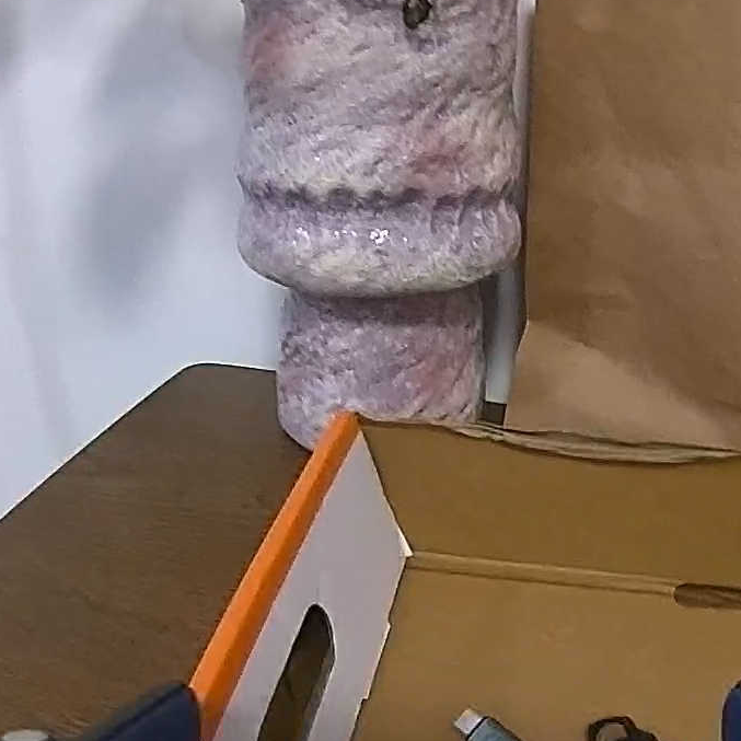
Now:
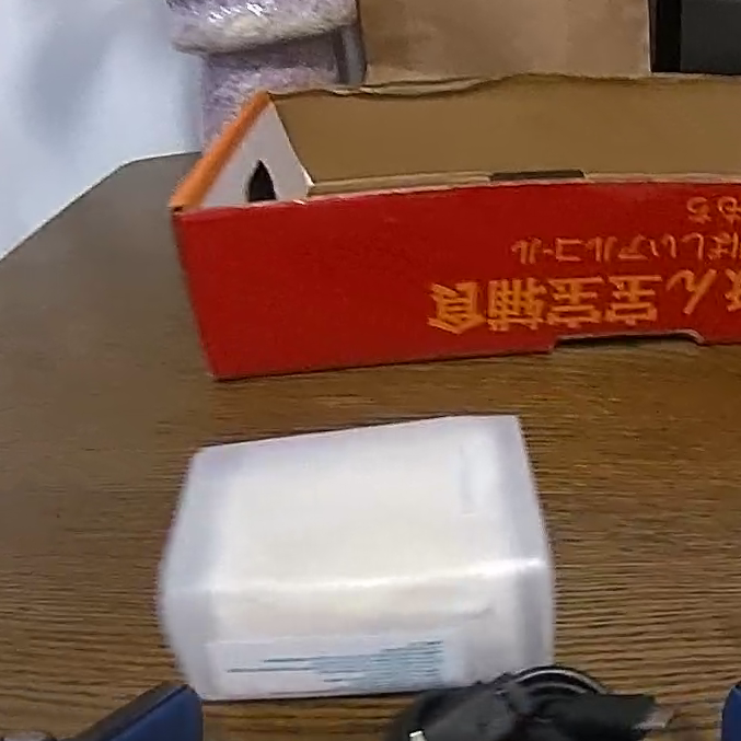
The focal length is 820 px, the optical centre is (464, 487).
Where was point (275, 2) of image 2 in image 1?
[393, 233]
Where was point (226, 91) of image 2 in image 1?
[311, 342]
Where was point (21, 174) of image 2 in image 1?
[70, 331]
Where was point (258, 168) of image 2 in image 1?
[303, 627]
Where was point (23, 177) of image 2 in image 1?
[73, 335]
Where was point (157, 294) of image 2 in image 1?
out of view
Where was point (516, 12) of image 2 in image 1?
out of view
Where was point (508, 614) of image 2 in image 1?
out of view
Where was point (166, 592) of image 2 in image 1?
out of view
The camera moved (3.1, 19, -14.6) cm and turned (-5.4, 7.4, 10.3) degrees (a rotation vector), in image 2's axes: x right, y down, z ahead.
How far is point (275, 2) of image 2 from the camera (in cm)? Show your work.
In image 1: (393, 233)
Lens distortion: too large to triangulate
Depth ≈ 45.3 cm
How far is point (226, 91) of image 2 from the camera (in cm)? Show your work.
In image 1: (311, 342)
Lens distortion: too large to triangulate
Depth ≈ 50.4 cm
